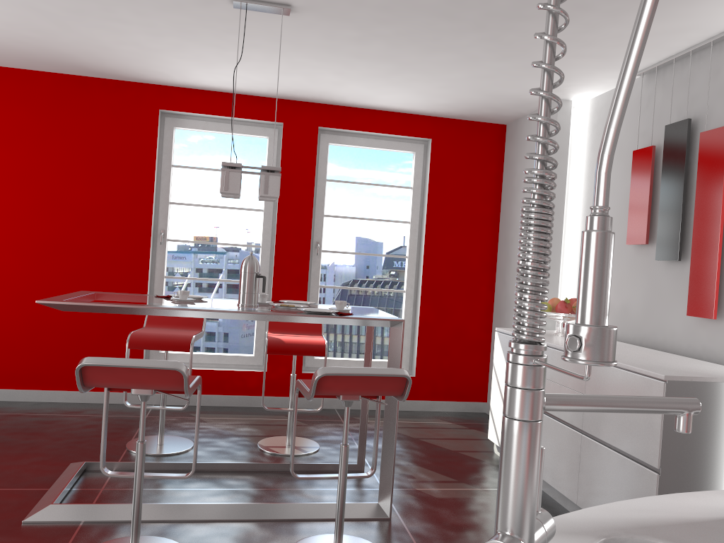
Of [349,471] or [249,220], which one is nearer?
[349,471]

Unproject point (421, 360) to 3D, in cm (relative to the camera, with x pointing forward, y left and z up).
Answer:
(554, -53, -78)

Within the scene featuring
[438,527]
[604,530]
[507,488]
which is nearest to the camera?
[507,488]

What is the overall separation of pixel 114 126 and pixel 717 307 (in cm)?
444

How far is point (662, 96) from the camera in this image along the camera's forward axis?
384 centimetres

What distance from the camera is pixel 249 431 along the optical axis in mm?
4522

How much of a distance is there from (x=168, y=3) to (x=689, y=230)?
314 cm

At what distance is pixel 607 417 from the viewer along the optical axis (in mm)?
3021

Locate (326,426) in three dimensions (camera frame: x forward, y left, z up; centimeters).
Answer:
(480, 27, -119)

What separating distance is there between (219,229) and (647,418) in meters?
3.70

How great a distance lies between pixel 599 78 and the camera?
4.18 metres

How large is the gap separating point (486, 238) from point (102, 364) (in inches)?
157

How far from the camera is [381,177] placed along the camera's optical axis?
18.3ft

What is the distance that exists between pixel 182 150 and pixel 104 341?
1681 millimetres

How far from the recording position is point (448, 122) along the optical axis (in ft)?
18.2

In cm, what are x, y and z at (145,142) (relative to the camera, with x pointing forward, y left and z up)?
(507, 175, 104)

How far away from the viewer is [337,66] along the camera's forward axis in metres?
4.30

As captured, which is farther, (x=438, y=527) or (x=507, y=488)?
(x=438, y=527)

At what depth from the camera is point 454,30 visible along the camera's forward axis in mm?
3501

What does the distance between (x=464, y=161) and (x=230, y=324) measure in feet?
8.18

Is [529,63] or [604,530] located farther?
[529,63]

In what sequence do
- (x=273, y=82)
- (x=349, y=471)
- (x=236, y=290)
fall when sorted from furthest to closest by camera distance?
(x=236, y=290)
(x=273, y=82)
(x=349, y=471)

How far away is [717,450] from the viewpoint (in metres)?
2.70
